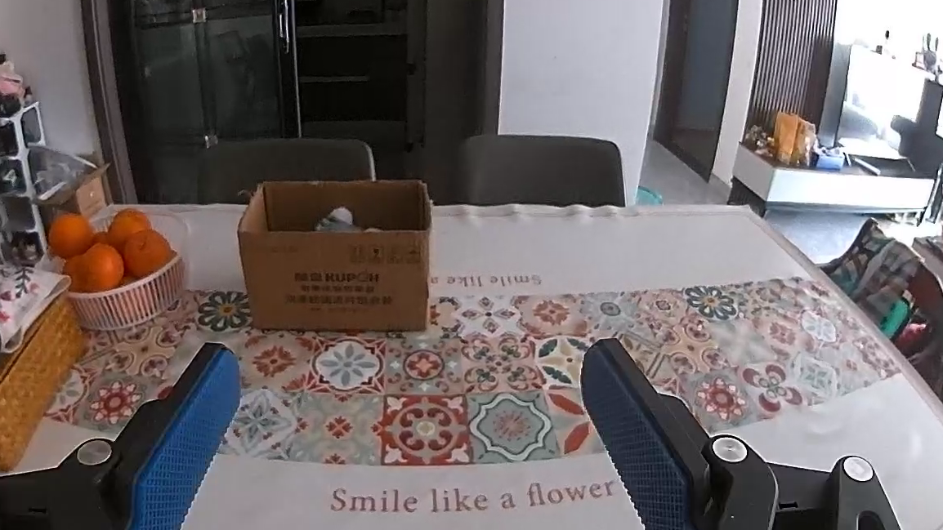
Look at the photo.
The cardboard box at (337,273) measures 23.0 cm across.
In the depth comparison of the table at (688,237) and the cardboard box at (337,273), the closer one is the cardboard box.
